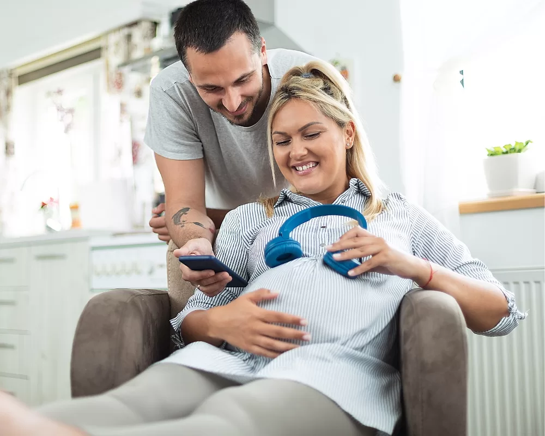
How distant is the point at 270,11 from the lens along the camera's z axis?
2732 mm

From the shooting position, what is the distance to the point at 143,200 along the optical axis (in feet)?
10.9

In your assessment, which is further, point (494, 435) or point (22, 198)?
point (22, 198)

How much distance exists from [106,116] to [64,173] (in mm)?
670

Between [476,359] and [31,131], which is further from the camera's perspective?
[31,131]

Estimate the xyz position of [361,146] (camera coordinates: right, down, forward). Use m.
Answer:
(0.22, -0.18, 1.39)

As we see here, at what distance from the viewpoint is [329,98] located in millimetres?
1304

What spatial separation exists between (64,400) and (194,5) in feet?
3.62

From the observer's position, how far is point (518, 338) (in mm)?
1835

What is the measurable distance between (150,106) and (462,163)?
3.86ft

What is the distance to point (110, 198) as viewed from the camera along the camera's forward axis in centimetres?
332

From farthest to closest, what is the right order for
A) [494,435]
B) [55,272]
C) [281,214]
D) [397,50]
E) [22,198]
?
1. [22,198]
2. [55,272]
3. [397,50]
4. [494,435]
5. [281,214]

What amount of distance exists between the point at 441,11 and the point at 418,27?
4.2 inches

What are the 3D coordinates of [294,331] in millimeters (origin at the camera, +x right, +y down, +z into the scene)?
(37, 192, 947)

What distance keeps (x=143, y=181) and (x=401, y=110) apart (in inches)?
66.7

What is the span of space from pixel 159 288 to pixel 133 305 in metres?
1.34

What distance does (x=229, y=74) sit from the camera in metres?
1.35

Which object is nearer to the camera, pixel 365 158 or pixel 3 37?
pixel 365 158

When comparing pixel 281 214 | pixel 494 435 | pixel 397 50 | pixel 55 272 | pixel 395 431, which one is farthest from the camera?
pixel 55 272

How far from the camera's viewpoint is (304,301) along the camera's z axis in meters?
1.01

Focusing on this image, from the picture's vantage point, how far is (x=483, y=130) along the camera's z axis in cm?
222

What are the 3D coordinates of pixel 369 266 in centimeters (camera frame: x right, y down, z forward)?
(18, 9, 102)

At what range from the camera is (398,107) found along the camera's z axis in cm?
235
